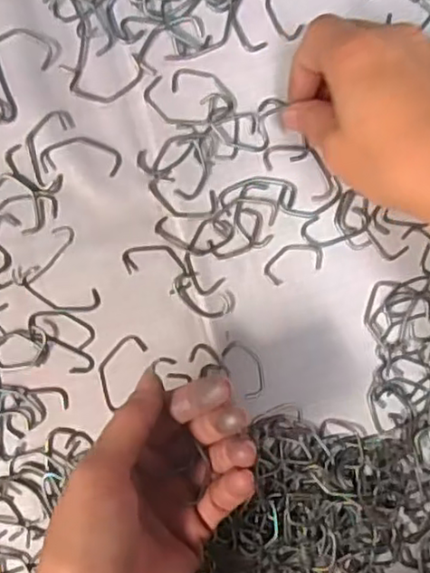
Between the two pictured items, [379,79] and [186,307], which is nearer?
[379,79]

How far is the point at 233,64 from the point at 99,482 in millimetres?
227

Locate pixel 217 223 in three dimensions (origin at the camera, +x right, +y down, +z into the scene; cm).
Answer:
(0.1, -3.4, 35.7)

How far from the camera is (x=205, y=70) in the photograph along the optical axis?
13.98 inches

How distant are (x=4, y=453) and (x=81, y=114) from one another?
0.186m

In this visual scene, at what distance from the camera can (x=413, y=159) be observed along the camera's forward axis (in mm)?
262

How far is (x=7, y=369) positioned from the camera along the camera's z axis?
0.349m

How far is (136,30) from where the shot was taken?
0.352 meters

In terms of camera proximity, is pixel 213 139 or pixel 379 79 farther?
pixel 213 139

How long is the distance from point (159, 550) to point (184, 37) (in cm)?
25.9

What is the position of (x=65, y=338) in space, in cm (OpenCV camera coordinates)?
(-8.1, 2.8, 35.1)

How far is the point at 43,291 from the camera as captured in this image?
34.9 cm

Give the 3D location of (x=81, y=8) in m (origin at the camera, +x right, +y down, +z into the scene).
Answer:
(-0.070, -0.145, 0.348)

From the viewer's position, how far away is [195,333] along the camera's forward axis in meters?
0.356

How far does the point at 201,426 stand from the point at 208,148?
0.487 ft

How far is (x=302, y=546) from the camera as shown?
353 mm

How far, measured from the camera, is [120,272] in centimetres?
35.2

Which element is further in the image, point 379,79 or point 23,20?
point 23,20

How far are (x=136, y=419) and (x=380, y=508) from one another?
15.9cm

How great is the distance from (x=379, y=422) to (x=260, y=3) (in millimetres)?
235

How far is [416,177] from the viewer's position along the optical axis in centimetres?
26.3
